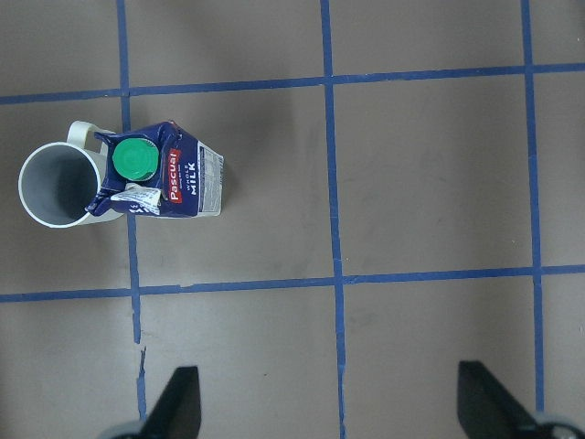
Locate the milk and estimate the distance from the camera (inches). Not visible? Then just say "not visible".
(160, 175), 12.5 in
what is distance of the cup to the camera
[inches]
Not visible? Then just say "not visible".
18.4 in
